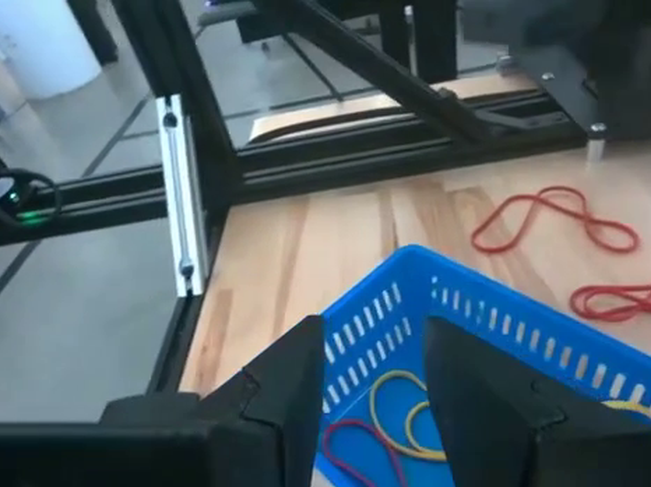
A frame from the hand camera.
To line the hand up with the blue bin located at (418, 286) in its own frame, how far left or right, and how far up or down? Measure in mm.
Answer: right: 36 mm, then down: 45 mm
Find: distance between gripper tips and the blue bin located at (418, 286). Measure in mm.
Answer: 136 mm
